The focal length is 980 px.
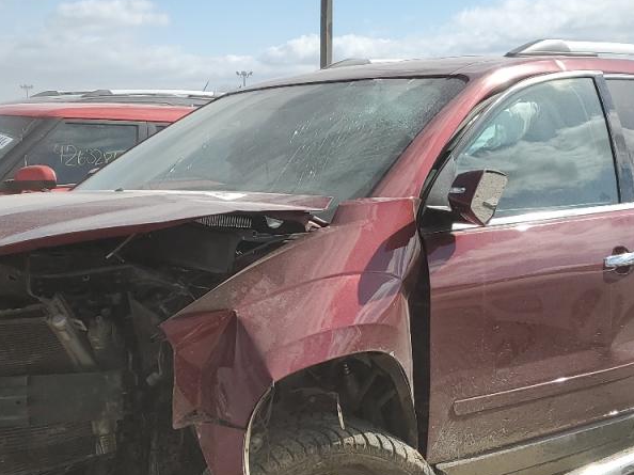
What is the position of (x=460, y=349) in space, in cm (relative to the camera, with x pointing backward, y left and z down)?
(-307, -45, 35)

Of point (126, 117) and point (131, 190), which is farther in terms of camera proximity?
point (126, 117)

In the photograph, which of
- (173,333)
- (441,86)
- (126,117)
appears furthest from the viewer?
(126,117)

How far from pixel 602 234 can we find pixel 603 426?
0.70 meters

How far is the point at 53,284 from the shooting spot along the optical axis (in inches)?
117

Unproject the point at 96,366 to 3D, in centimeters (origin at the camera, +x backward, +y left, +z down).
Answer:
(-283, 65, 38)

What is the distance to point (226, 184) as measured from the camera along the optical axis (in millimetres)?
3516

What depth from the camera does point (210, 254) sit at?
2.98 metres

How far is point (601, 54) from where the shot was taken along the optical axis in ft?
13.5

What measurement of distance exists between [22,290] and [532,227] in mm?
1668

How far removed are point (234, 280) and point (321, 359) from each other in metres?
0.33

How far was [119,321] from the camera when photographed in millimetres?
2929

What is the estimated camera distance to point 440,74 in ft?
11.8

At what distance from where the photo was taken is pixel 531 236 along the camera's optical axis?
10.8 ft

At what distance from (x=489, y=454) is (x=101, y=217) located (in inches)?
58.6

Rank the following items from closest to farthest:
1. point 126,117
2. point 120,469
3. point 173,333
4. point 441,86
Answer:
point 173,333 < point 120,469 < point 441,86 < point 126,117

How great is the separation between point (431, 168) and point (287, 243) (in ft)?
2.15

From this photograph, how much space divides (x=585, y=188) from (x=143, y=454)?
6.07ft

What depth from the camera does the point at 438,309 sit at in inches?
118

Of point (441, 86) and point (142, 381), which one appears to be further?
point (441, 86)

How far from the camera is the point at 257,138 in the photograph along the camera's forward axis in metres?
3.76

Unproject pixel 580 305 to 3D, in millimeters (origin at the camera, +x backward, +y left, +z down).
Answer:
(-3406, -902, 237)

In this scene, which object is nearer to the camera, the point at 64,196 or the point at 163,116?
the point at 64,196
